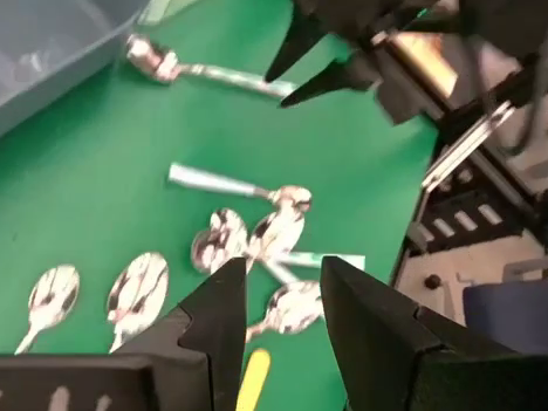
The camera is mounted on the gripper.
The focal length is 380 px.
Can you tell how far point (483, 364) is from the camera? 4.4 cm
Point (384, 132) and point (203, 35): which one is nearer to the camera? point (203, 35)
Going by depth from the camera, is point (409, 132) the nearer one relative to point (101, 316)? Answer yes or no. no
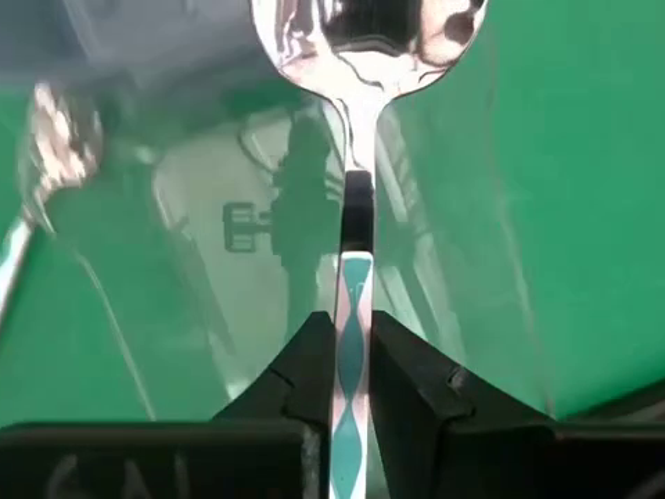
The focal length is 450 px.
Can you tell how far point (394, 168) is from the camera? 24.8 cm
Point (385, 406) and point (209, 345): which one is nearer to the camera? point (385, 406)
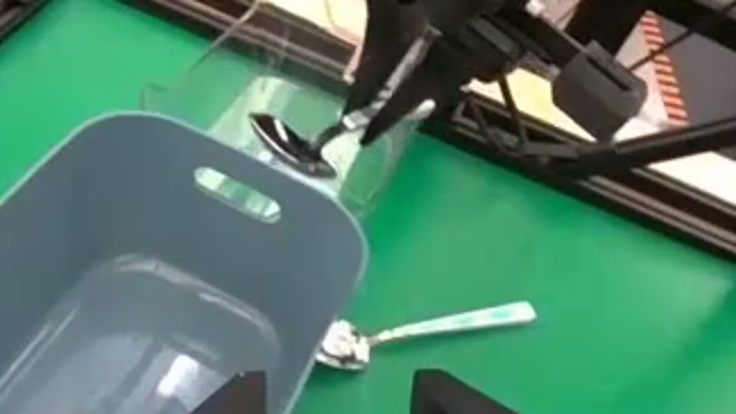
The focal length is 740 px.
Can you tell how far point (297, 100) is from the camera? 67.6 cm
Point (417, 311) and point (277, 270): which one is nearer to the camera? point (277, 270)
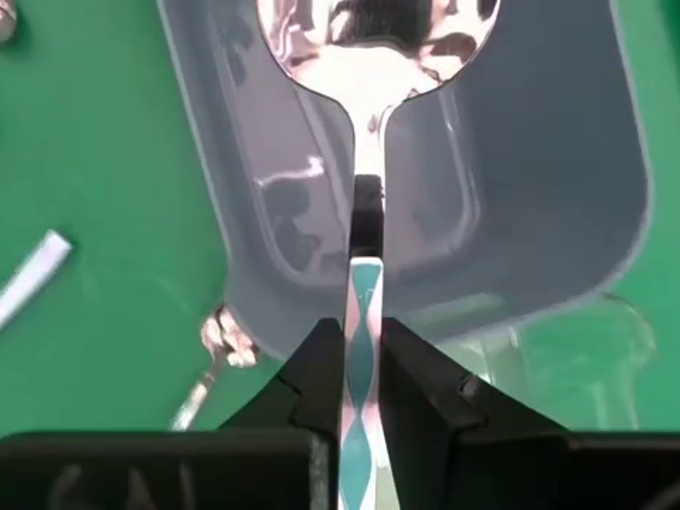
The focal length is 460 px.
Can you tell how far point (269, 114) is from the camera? 28.4 cm
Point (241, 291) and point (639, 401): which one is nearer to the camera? point (241, 291)
